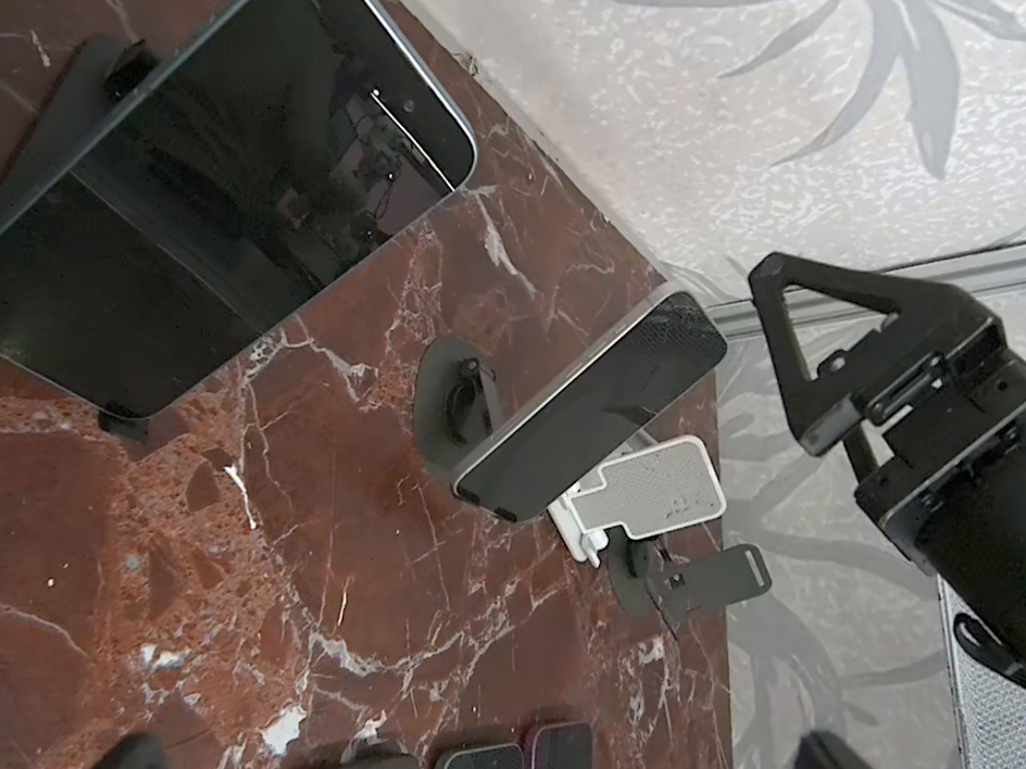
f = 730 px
If an editor dragged the two together until they overlapped, respecting occlusion by depth, which of the black phone @ (662, 344) or the dark glossy phone @ (285, 146) would get covered? Answer: The black phone.
Suppose I flip the picture like a mirror. Where does the black phone @ (662, 344) land relative to the dark glossy phone @ (285, 146): left or right? Answer: Left.
Is a small leftward camera yaw a good way to centre the dark glossy phone @ (285, 146)? Answer: Yes.
Would the dark glossy phone @ (285, 146) need a longer hook than the black phone @ (662, 344) to pull it in to the camera? Answer: No.
Which side of the photo, bottom or top, should a crop start from so that the black phone @ (662, 344) disappears before the dark glossy phone @ (285, 146)? Answer: Bottom.
